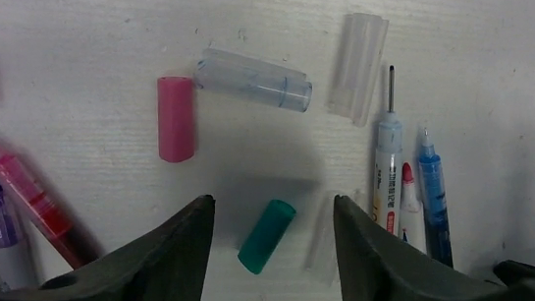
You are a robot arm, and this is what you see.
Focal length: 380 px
the purple marker near (9, 242) distance from viewpoint (cm)	14.1
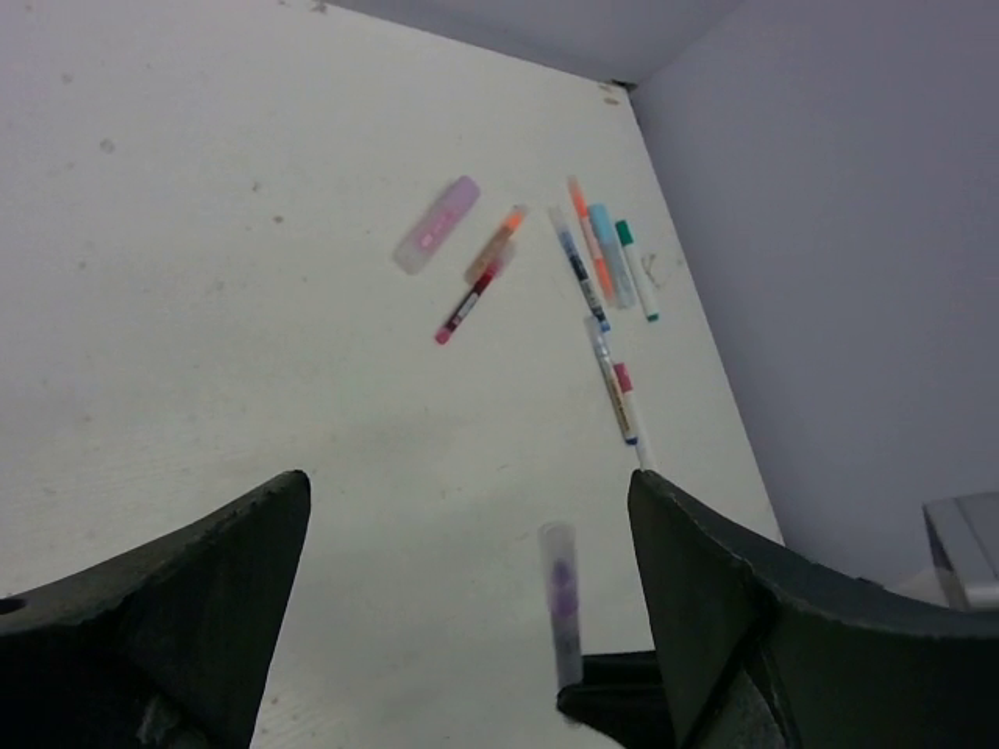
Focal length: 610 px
the red pen near (497, 266) distance from viewpoint (cm)	55.7
